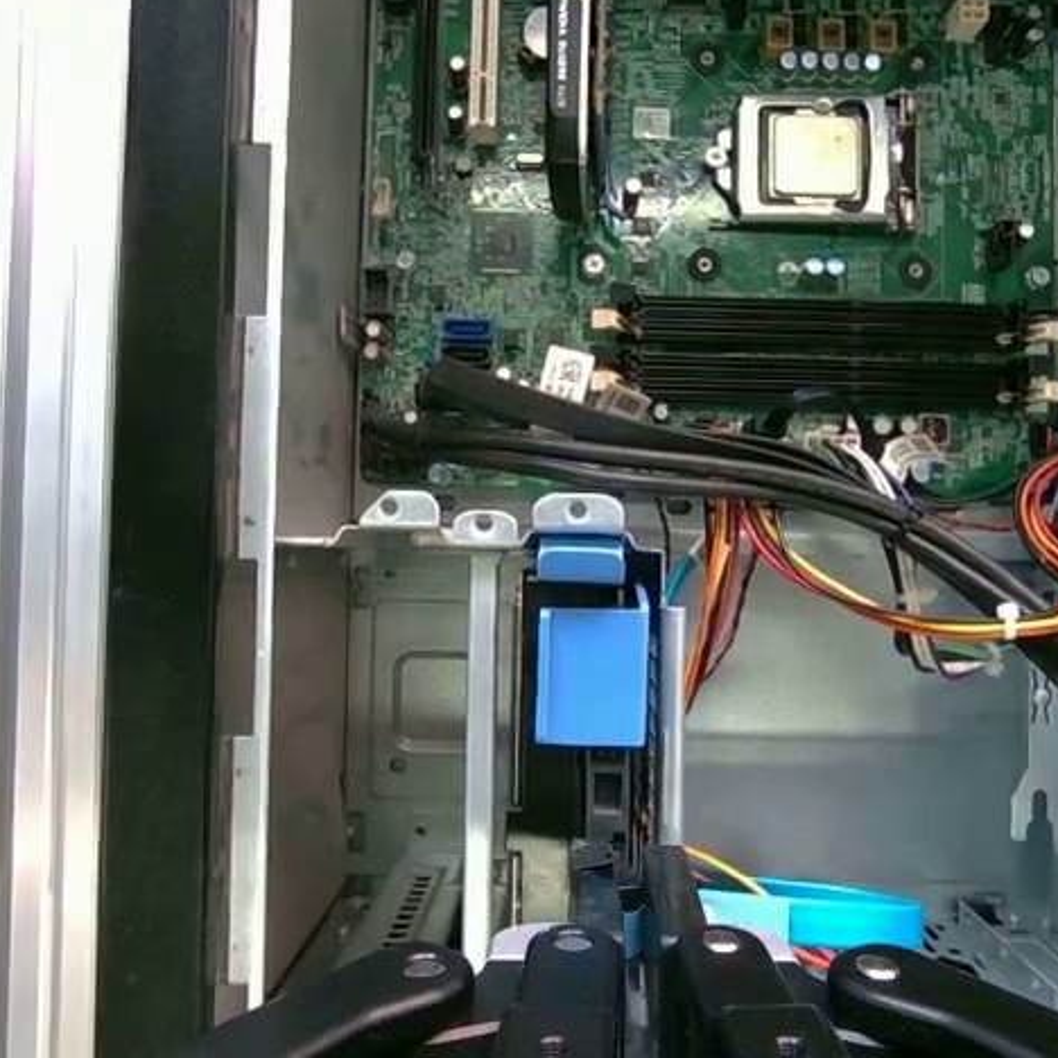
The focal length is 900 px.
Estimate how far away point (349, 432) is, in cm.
30.6
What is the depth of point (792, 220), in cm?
31.6
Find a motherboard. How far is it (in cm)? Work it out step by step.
Location: (670, 197)
Opposite edges: (367, 233), (1054, 233)
Size in pixels = 1054 - 367 = 687 px
Real size: about 24.8 cm
Depth = focal length * real size / size in pixels = 900 * 24.8 / 687 = 32.5 cm
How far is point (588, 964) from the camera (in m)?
0.110
